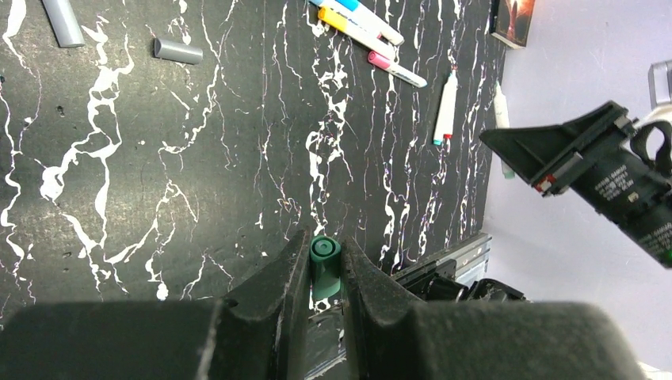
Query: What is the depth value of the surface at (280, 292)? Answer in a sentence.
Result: The distance from the camera to the surface at (280, 292) is 8 cm.
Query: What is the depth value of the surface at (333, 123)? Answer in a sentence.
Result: The distance from the camera to the surface at (333, 123) is 37 cm.
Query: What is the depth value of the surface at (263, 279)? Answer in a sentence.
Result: The distance from the camera to the surface at (263, 279) is 9 cm.
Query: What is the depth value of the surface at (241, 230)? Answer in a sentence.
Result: The distance from the camera to the surface at (241, 230) is 31 cm.
